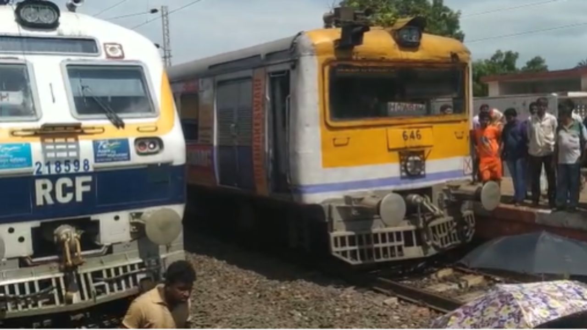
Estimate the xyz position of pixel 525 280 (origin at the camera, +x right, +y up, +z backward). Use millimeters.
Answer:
(2483, -1240, -8430)

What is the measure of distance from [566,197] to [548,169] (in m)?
0.71

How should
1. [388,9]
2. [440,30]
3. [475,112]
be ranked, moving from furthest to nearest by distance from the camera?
[440,30] > [475,112] > [388,9]

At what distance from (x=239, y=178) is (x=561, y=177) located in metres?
4.01

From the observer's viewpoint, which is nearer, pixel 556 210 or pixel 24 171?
pixel 24 171

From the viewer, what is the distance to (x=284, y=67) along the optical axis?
29.0 ft

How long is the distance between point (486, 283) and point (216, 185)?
404 centimetres

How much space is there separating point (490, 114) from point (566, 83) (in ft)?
84.4

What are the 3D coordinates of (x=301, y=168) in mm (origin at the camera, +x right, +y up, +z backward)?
(82, -42, -8562)

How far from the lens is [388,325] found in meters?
7.06

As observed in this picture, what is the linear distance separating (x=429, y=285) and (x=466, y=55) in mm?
2945

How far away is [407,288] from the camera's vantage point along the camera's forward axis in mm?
8188

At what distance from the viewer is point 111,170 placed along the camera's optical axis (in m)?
6.43

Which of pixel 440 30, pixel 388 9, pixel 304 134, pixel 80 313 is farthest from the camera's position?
pixel 440 30

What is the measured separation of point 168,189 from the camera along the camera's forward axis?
6762 mm

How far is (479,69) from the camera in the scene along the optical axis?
176 ft

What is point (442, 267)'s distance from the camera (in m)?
9.58

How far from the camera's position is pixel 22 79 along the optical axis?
632 cm

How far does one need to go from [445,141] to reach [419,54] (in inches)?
44.2

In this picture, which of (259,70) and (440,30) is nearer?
(259,70)

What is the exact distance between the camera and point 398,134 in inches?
360

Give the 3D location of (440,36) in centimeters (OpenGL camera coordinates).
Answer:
(184, 161, -987)
